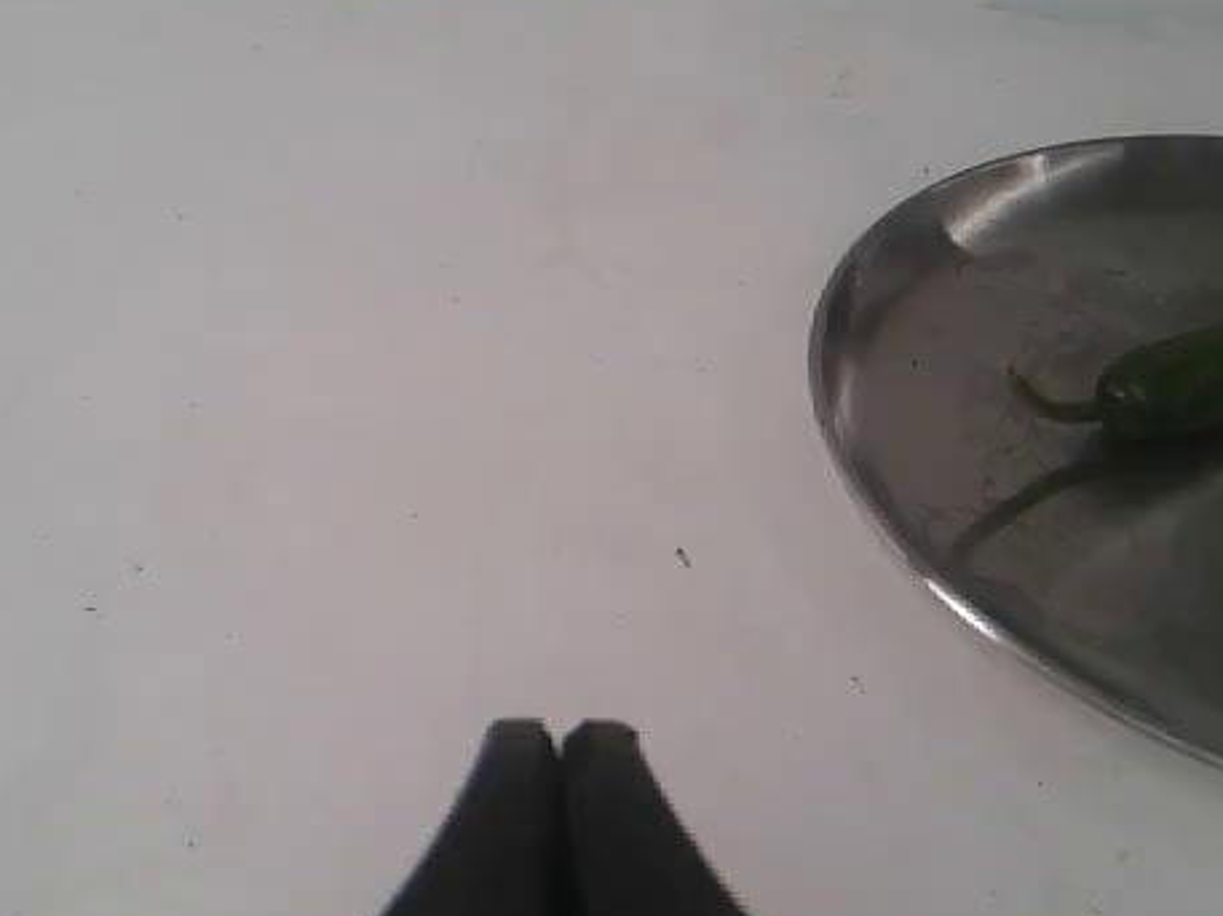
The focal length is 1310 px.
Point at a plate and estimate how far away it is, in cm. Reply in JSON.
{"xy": [1028, 566], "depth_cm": 30.4}
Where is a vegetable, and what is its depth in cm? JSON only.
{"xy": [1221, 360], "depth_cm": 32.8}
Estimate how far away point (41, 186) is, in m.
0.462
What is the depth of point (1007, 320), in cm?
37.8
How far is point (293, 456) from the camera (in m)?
0.345
